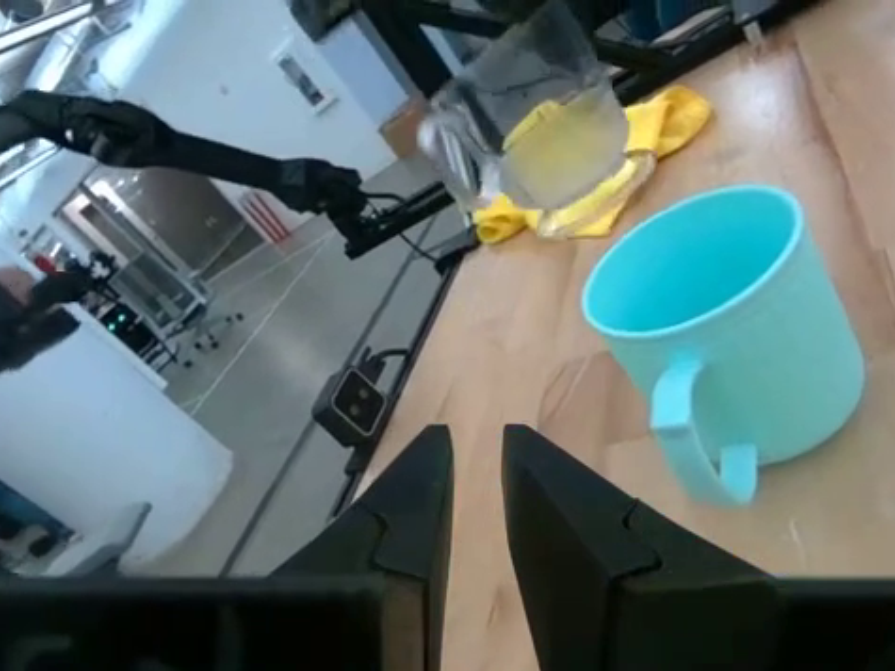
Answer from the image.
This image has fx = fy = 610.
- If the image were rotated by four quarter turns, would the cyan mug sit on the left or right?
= right
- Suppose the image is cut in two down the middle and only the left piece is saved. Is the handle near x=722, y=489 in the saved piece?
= no
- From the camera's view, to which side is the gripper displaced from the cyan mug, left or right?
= left
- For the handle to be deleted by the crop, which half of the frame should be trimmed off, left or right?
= right
